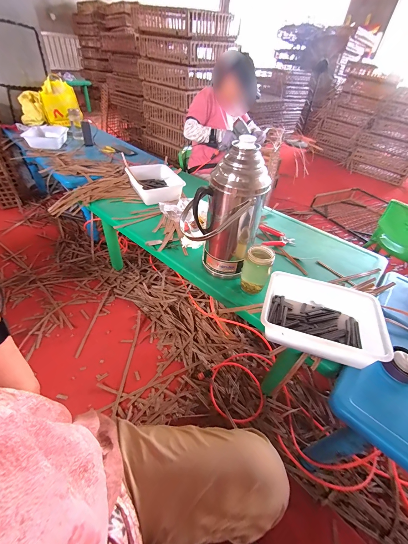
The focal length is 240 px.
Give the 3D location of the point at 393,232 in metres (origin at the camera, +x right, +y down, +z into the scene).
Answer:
(1.043, -0.219, 1.313)

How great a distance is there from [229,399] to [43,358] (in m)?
0.803

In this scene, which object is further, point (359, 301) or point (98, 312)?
point (98, 312)

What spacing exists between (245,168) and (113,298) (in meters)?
1.012

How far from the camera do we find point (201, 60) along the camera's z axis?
79.31 inches

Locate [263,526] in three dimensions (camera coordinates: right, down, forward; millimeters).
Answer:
(98, 417, 390)

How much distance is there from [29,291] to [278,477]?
4.530 ft

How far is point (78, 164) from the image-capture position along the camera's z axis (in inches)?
50.09

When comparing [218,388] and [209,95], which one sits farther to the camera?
[209,95]

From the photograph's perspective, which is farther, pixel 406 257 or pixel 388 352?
pixel 406 257

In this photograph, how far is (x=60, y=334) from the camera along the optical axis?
3.618ft

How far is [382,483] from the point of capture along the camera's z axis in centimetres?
90.7

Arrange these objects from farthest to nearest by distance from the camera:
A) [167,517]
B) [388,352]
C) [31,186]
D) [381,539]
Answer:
[31,186] > [381,539] > [388,352] > [167,517]

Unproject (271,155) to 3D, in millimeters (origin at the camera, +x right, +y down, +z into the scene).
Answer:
(406, -704, 1439)

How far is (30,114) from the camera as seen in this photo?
1.685 meters

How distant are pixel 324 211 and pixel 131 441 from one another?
2.617 metres

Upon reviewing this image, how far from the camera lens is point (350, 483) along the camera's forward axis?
0.837 meters

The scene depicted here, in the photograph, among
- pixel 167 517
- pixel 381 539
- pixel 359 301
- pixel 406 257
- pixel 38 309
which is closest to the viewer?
pixel 167 517

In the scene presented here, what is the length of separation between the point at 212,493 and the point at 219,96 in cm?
185.6

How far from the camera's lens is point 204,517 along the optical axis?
365 mm

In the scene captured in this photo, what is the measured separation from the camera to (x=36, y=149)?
4.531ft

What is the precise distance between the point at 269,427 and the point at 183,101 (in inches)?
103.08

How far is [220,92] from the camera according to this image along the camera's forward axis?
1.493 metres
